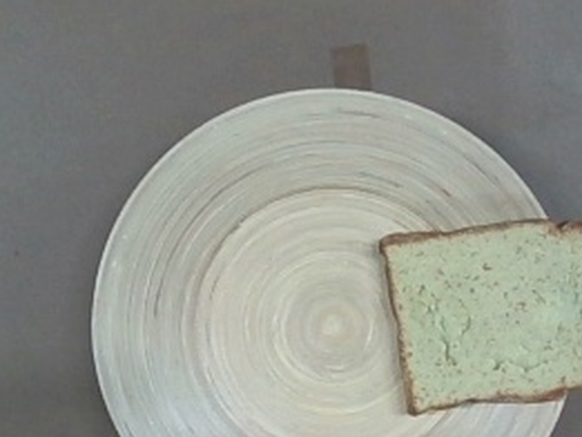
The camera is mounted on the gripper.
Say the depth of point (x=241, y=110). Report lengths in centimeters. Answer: ~54.9 cm
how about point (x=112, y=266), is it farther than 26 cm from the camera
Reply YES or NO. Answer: YES
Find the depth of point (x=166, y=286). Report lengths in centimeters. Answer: ~56.3 cm
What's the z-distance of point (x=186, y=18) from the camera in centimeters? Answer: ~58.3 cm
